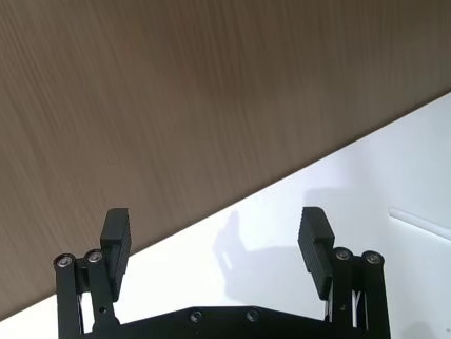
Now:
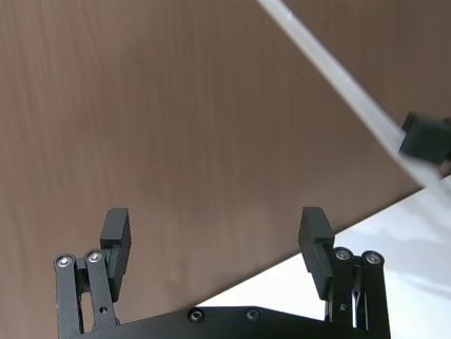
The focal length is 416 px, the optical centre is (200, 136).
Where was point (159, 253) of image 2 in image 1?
[192, 144]
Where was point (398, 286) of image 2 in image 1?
out of view
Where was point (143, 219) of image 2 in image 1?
[167, 106]
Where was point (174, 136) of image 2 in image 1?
[189, 5]
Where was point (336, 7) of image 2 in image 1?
out of view
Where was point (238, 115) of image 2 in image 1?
out of view
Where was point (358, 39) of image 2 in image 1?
out of view
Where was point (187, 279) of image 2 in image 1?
[229, 171]
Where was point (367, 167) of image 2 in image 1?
[446, 30]
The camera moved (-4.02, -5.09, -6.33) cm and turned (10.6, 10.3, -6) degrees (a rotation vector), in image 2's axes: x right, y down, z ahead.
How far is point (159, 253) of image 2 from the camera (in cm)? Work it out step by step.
In image 1: (192, 144)
Lens distortion: small
Without the rotation = (192, 144) rotated by (-10.6, -10.3, 6) degrees = (110, 218)
Parallax in x = 110 - 159 = -49 px
Pixels from centre = 110 - 200 = -90 px
Depth = (focal length * move right - pixels from centre * move ahead) / parallax = (416 * (-4.02) - (-90) * (-6.33)) / (-49) = (-1672.32 - 569.7) / (-49) = -2242.02 / (-49) = 45.8 cm
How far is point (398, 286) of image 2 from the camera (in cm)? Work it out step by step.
In image 1: out of view, so can't triangulate
Depth ~ 49.2 cm
